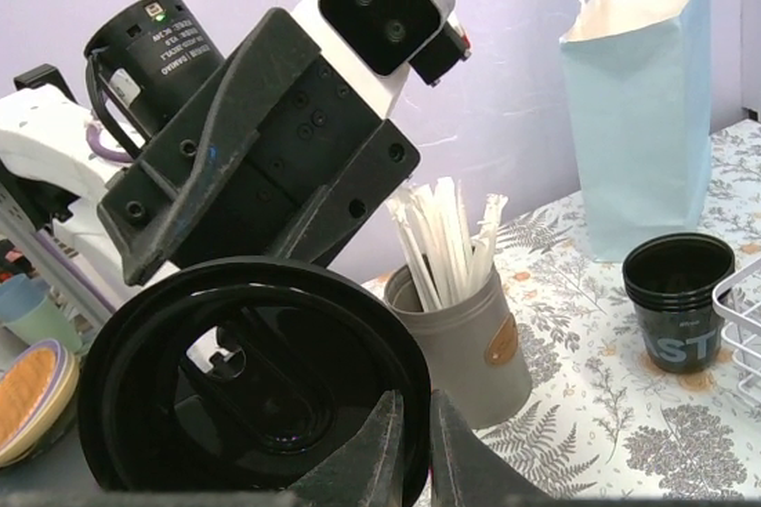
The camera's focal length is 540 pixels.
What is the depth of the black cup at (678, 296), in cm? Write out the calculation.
True size ≈ 12.9 cm
Edges: (678, 234), (678, 373)
Size in pixels = 373 - 234 = 139 px
Distance from the camera = focal length × true size / size in pixels = 540 × 12.9 / 139 = 50.1 cm
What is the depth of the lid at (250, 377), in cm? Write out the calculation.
True size ≈ 8.6 cm
Edges: (84, 366), (428, 390)
Size in pixels = √((428 - 84)² + (390 - 366)²) = 345 px
Distance from the camera = focal length × true size / size in pixels = 540 × 8.6 / 345 = 13.5 cm
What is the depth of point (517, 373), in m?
0.533
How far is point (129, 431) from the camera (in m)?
0.144
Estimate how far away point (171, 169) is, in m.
0.195
